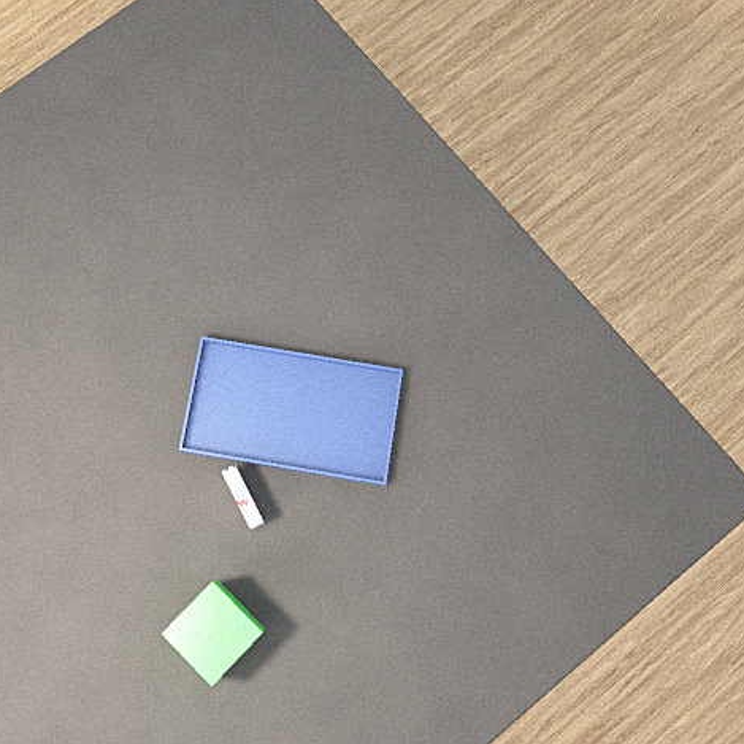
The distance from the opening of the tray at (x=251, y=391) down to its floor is 1.0 cm.
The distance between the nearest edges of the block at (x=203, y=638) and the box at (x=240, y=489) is 4.9 cm.
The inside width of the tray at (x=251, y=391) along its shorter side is 9.4 cm.
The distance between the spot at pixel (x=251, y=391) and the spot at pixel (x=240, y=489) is 9.1 cm.
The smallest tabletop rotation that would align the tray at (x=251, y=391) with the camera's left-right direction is 9°.
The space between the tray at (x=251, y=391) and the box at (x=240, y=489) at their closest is 0.6 cm.
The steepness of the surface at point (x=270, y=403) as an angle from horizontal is 0°.
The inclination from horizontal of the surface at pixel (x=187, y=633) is 0°.
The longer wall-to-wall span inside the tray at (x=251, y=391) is 16.9 cm.
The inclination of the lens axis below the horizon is 77°.
